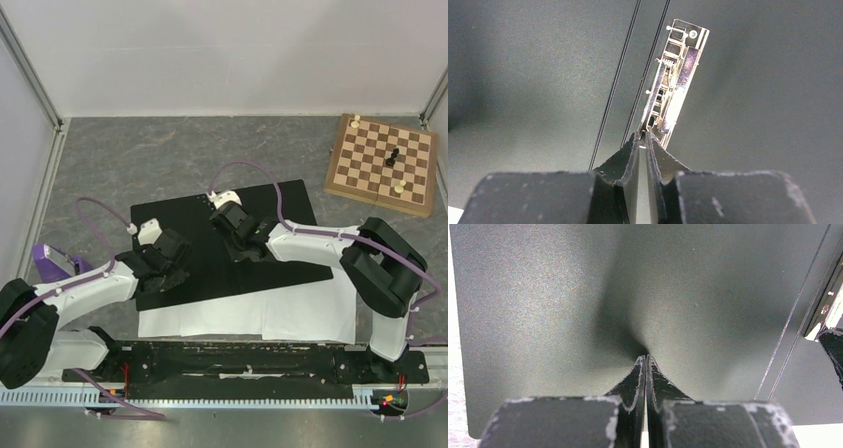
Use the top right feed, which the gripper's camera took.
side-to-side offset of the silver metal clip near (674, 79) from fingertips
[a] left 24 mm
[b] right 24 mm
b
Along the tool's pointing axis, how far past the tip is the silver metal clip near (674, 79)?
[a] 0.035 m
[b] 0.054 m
a
